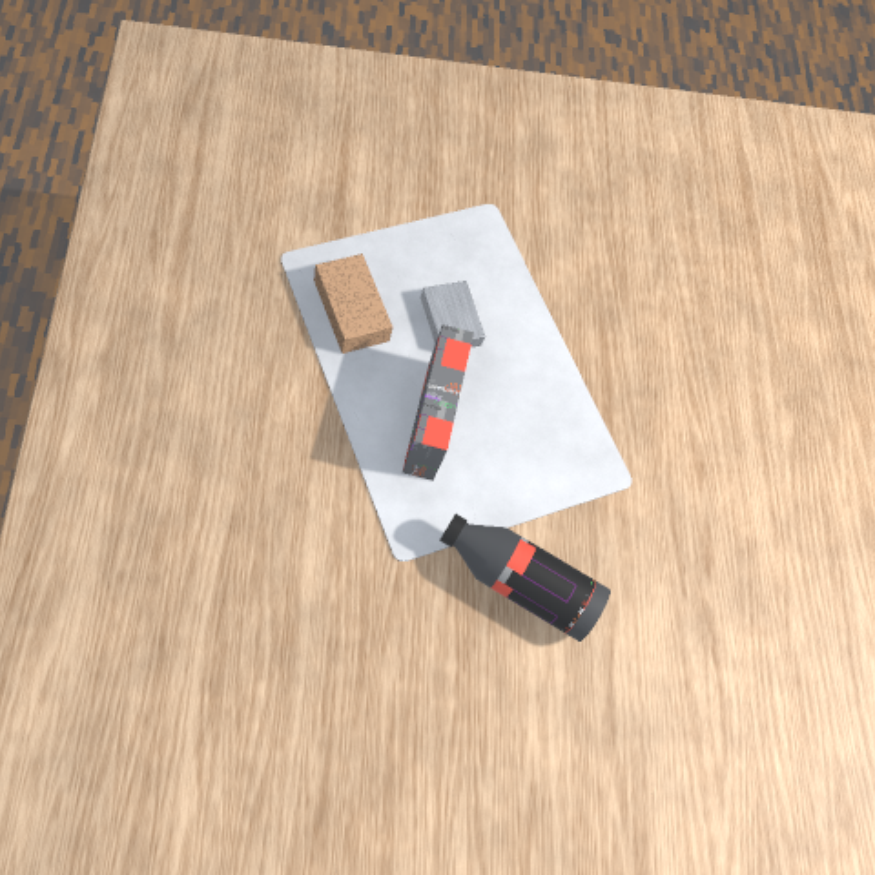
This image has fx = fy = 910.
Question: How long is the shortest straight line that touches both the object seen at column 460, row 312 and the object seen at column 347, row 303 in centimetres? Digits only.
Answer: 4.7

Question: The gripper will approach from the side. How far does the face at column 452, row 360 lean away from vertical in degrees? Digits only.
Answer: 90

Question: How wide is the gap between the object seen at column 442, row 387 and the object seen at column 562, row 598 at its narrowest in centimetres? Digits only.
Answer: 4.6

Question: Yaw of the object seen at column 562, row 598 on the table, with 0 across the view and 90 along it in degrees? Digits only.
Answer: 29

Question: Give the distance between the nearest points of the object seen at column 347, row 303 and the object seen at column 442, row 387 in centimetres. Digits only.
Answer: 4.8

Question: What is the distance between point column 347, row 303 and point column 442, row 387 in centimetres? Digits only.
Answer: 15.3

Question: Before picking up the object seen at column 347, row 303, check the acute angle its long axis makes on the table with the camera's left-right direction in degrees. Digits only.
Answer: 69

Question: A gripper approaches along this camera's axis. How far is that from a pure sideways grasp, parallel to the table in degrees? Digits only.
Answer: 64

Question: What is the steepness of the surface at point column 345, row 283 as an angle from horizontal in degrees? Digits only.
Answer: 0

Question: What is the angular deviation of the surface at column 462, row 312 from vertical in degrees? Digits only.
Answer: 90

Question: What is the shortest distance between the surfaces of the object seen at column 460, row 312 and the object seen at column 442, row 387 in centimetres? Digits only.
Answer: 1.3

